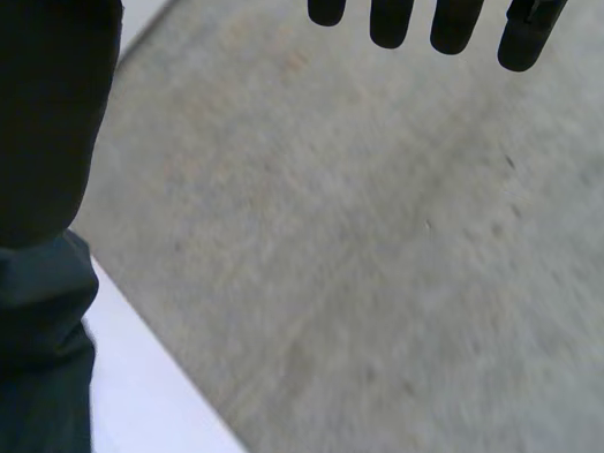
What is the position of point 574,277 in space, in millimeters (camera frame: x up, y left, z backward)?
(-49, -263, -435)

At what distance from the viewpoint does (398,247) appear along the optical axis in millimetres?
513

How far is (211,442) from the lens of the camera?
47.8 cm

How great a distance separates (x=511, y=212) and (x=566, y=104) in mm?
139

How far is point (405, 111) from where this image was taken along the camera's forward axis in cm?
56.1

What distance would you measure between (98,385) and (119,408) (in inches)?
1.24

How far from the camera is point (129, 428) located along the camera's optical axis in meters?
0.419

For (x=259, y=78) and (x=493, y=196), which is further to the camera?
(x=259, y=78)

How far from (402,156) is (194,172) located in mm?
303

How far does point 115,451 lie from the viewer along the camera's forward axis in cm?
38.7

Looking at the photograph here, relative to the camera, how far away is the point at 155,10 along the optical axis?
2.612 ft

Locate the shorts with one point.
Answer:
(0, 371)

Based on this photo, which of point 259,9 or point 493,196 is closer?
point 493,196

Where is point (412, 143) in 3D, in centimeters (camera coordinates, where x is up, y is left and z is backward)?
(10.1, -13.3, -54.4)

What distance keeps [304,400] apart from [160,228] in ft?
1.037

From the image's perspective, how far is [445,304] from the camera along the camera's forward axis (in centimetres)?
47.4

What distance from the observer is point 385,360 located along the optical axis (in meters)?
0.482
